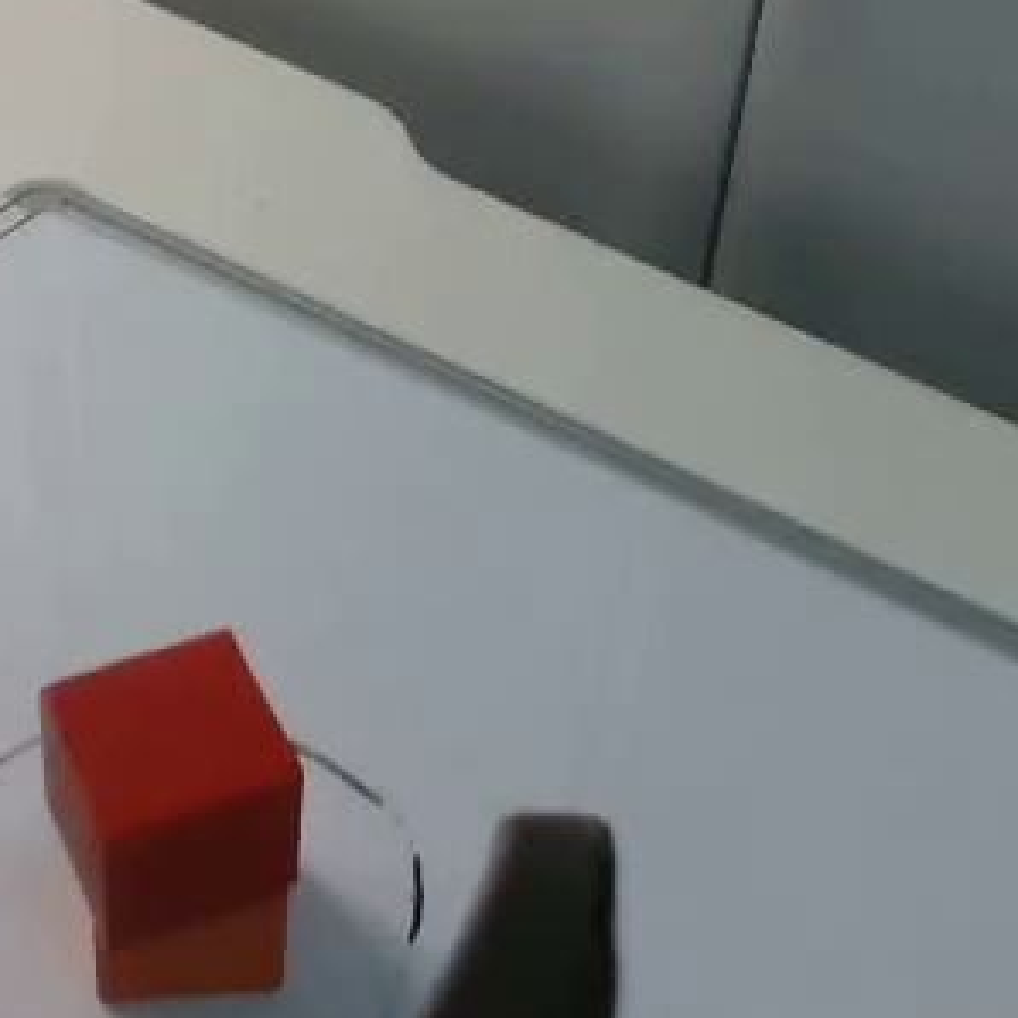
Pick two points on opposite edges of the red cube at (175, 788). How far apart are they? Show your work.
True size ≈ 6.6 cm
Edge pixels: (132, 660), (218, 912)
Apparent size = √((218 - 132)² + (912 - 660)²) = 266 px
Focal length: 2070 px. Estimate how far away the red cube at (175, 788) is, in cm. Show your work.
Distance from the camera = focal length × true size / apparent size = 2070 × 6.6 / 266 = 51.4 cm
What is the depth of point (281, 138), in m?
0.882
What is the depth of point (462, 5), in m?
0.915
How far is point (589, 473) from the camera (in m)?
0.731
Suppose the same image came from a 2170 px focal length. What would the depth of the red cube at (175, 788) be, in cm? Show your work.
Distance from the camera = focal length × true size / apparent size = 2170 × 6.6 / 266 = 53.8 cm
